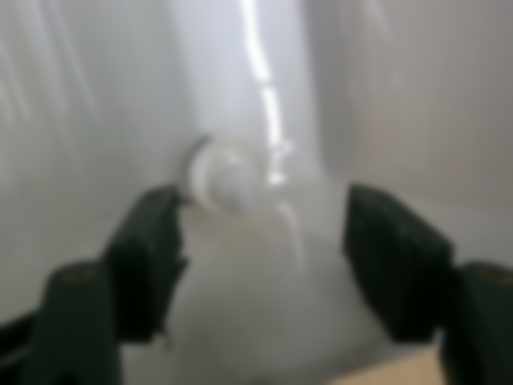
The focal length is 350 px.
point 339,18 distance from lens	18.3 cm
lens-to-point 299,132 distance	19.2 cm
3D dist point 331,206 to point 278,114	5.6 cm
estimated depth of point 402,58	17.0 cm
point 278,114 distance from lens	18.7 cm
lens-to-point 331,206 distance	18.8 cm
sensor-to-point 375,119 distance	18.9 cm
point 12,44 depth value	15.2 cm
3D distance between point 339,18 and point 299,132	6.1 cm
